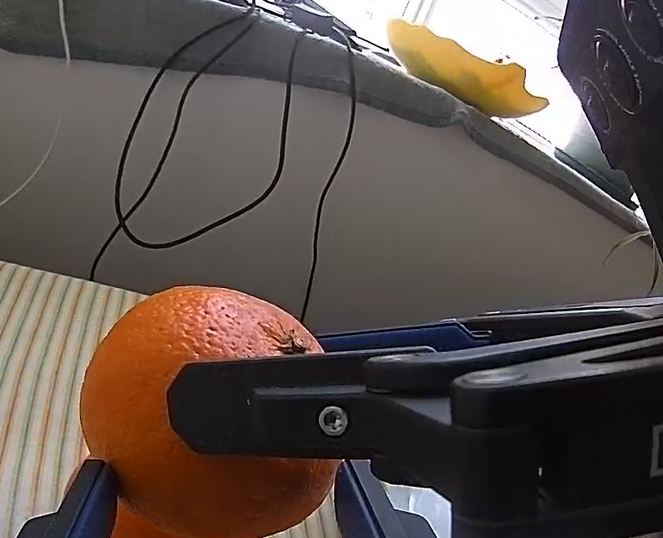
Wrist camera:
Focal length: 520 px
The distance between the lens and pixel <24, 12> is 32.2 cm.
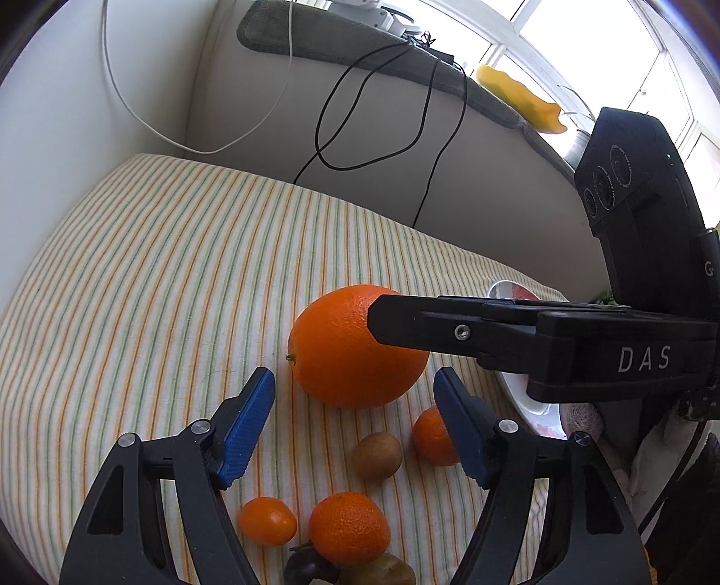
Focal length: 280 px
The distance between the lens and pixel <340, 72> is 26.1 cm.
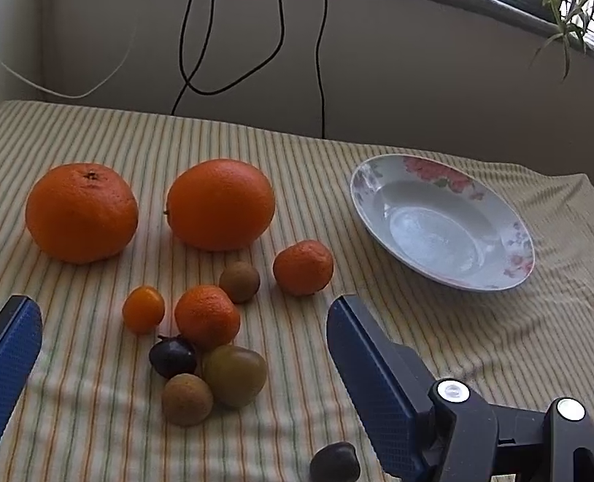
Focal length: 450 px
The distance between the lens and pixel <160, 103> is 55.2 cm.
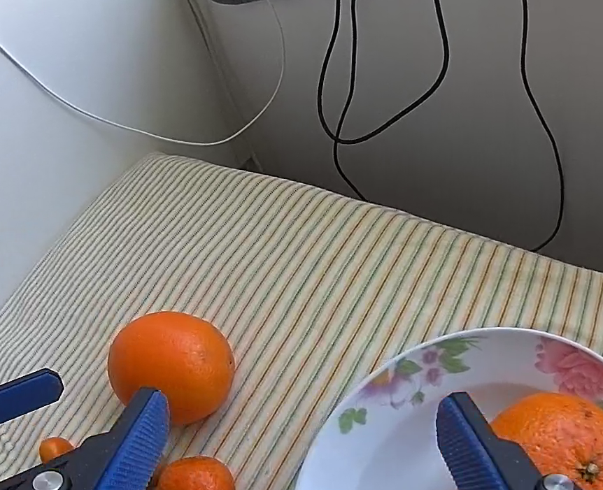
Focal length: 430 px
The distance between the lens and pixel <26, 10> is 29.4 cm.
